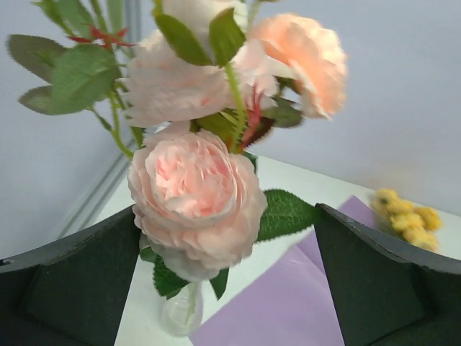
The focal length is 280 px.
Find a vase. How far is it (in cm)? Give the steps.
Position in the image: (181, 313)
Opposite edges: (161, 309), (202, 309)
Size in the image = 202 - 161 = 41 px
Actual size ≈ 6.8 cm
Depth = focal length * actual size / size in the image = 280 * 6.8 / 41 = 46.4 cm
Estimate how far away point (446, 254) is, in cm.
65.8
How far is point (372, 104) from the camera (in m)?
0.605
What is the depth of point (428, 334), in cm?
6.7
